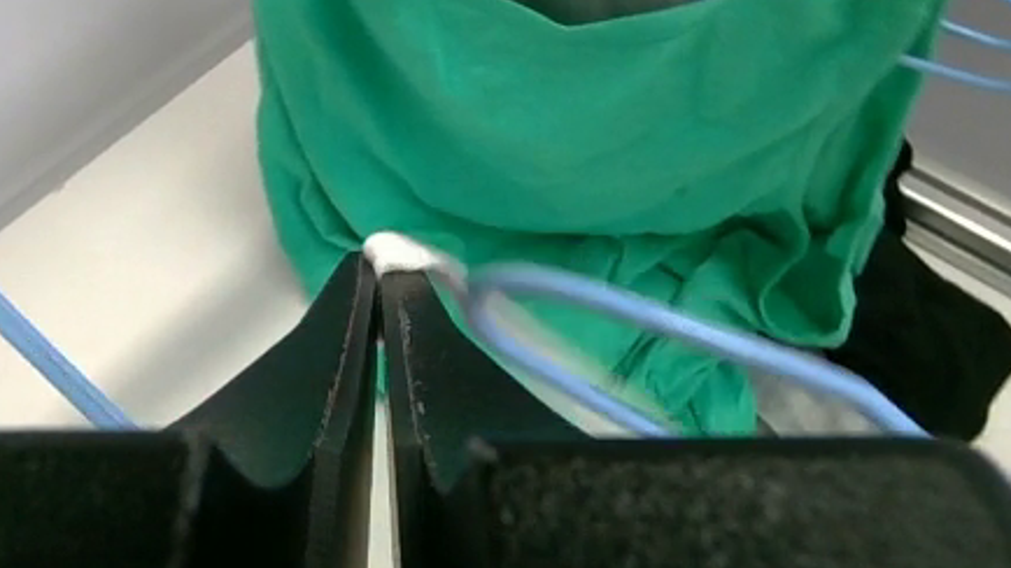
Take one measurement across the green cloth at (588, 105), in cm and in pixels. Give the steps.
Physical span ≈ 29.9 cm
Edge pixels: (255, 3), (878, 195)
Span in pixels = √((878 - 255)² + (195 - 3)²) = 652 px
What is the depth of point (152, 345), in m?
0.608
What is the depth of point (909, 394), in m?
0.518
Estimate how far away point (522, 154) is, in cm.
42.8
